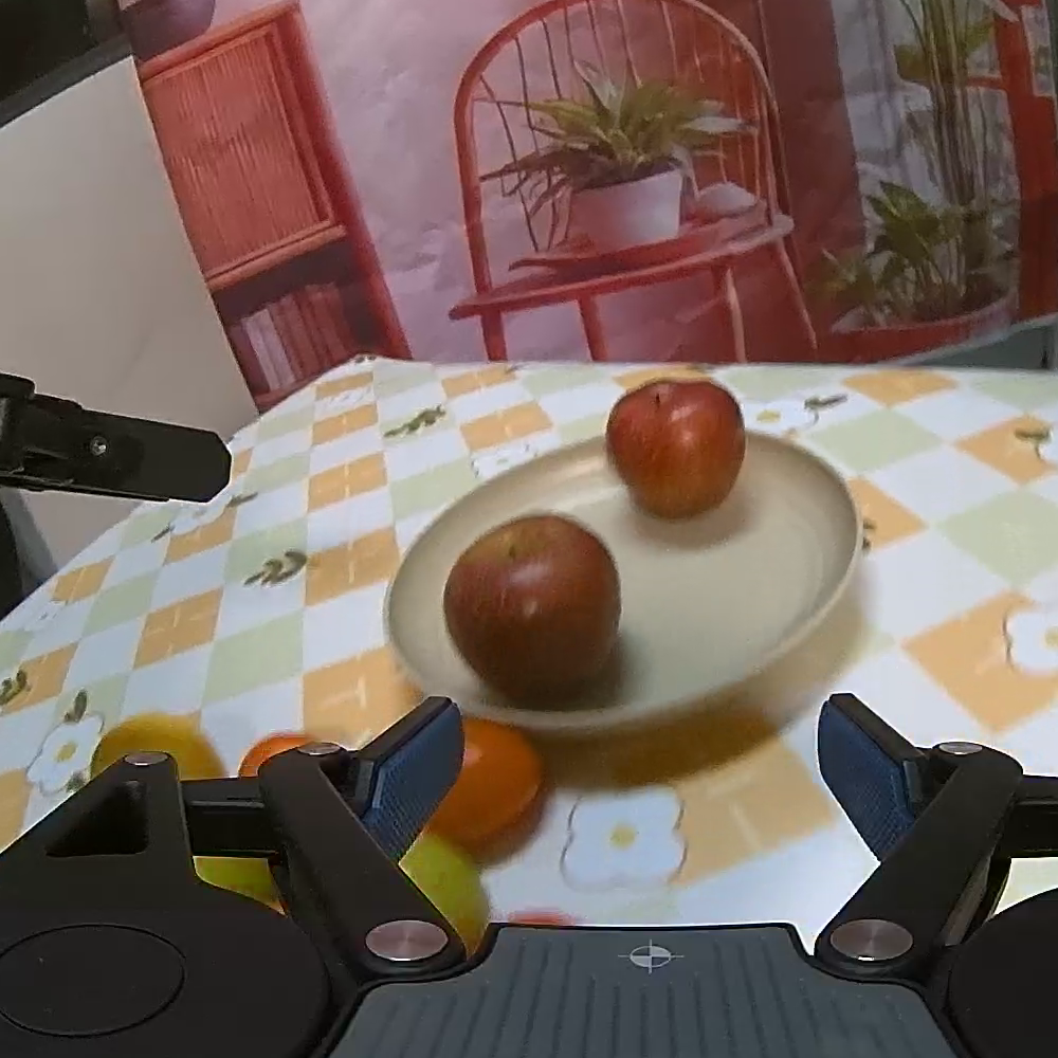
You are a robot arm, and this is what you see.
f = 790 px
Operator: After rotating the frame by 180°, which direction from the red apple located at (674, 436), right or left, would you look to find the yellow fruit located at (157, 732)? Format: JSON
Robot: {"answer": "right"}
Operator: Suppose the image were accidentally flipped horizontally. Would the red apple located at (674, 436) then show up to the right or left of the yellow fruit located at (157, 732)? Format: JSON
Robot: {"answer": "left"}
